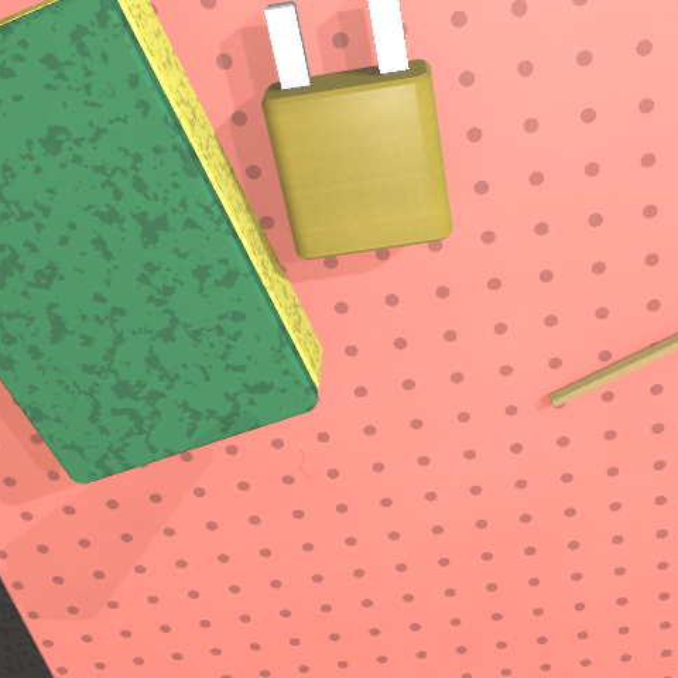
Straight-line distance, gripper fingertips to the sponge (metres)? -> 0.128
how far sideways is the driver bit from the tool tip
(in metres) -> right 0.076
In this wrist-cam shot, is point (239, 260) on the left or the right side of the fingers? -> left
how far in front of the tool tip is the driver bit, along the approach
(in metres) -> 0.134
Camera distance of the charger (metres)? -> 0.206
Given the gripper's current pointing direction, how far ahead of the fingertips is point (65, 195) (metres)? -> 0.110
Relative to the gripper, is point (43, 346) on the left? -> yes
